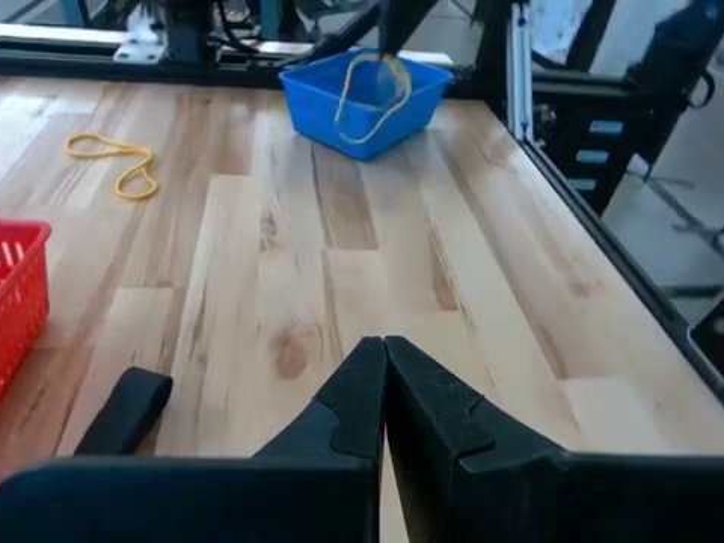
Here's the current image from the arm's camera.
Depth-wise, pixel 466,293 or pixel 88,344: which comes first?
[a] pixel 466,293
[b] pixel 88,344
b
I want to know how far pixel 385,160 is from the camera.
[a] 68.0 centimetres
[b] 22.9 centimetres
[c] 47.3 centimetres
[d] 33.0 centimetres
c
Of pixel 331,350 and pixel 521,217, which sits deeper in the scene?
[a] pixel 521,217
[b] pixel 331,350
a
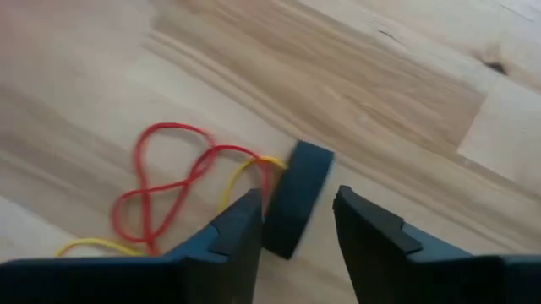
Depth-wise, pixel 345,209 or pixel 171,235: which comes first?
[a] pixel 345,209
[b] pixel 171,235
a
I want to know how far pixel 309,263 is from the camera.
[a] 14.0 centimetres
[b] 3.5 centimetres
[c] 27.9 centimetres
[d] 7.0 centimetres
a
